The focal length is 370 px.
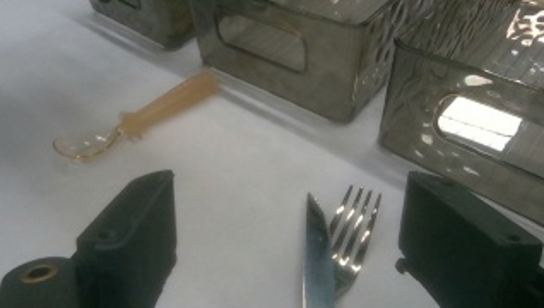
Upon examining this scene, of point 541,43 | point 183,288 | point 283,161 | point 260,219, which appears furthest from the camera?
point 541,43

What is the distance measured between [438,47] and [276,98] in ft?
0.389

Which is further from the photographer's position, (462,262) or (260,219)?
(260,219)

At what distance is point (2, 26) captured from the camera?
0.403m

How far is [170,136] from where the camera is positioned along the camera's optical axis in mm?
270

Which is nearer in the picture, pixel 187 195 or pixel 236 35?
pixel 187 195

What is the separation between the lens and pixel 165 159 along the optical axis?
254 millimetres

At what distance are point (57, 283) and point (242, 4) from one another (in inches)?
9.03

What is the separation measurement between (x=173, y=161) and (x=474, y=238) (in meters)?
0.207

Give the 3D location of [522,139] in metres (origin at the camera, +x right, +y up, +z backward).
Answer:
(0.160, 0.009, -0.244)

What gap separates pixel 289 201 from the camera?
0.739ft

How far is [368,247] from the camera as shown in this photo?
0.202 meters

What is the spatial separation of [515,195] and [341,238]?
0.095 metres

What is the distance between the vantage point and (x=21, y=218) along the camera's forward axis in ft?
0.740

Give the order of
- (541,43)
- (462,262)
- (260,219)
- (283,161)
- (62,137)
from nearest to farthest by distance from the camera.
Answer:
(462,262) < (260,219) < (283,161) < (62,137) < (541,43)

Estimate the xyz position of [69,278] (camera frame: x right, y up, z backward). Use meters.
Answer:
(-0.034, -0.021, -0.060)

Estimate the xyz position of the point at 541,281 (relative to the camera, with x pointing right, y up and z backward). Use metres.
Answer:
(0.050, -0.024, -0.070)

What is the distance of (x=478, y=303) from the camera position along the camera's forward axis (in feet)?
0.246

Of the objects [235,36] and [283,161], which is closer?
[283,161]

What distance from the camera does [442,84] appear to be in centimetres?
19.3

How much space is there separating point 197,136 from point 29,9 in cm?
32.1

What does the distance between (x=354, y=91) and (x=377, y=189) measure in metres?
0.067

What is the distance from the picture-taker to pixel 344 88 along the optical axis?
0.803 feet
